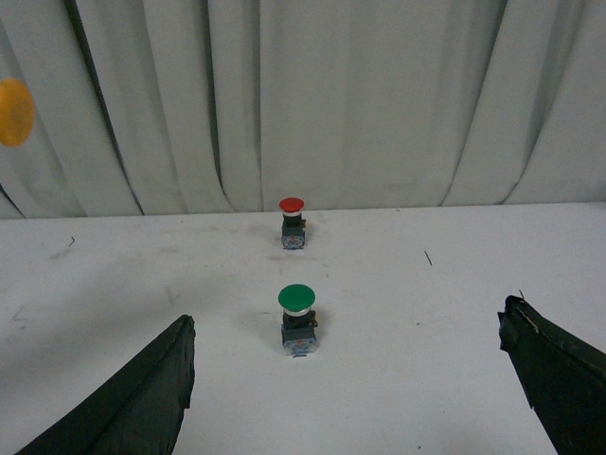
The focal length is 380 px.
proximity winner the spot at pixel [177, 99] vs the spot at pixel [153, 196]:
spot at pixel [177, 99]
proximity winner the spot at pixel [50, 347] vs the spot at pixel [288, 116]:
spot at pixel [50, 347]
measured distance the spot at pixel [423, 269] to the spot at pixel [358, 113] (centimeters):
26
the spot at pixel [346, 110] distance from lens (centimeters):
60
